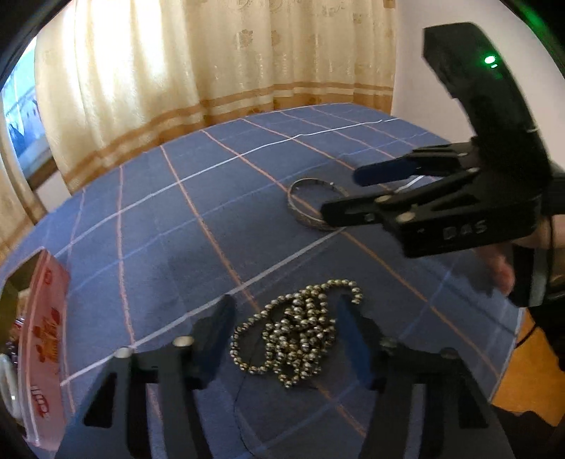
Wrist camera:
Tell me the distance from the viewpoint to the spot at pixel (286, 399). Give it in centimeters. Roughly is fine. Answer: 9 cm
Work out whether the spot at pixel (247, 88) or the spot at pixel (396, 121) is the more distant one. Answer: the spot at pixel (247, 88)
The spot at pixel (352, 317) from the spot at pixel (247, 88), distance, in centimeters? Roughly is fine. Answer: 85 cm
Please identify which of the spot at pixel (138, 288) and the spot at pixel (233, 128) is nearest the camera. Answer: the spot at pixel (138, 288)
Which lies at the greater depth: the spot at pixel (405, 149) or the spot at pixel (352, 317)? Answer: the spot at pixel (405, 149)
